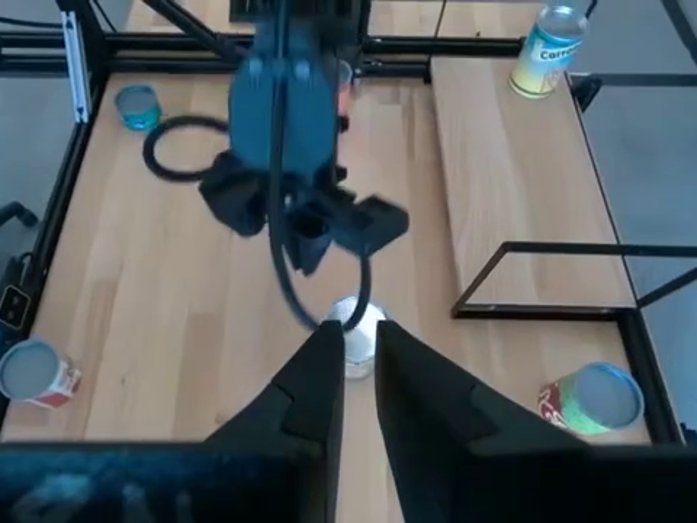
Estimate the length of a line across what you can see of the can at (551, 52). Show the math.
Real size: about 6.3 cm
Edges: (526, 40), (568, 61)
Apparent size = sqrt((568 - 526)^2 + (61 - 40)^2) = 47 px
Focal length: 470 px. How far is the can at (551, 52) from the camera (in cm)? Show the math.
Depth = focal length * real size / apparent size = 470 * 6.3 / 47 = 63.0 cm
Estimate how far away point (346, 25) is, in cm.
27.7
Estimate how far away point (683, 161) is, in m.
1.756
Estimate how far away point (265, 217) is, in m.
0.332
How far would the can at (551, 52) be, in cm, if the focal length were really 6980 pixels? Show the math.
Depth = focal length * real size / apparent size = 6980 * 6.3 / 47 = 935.6 cm
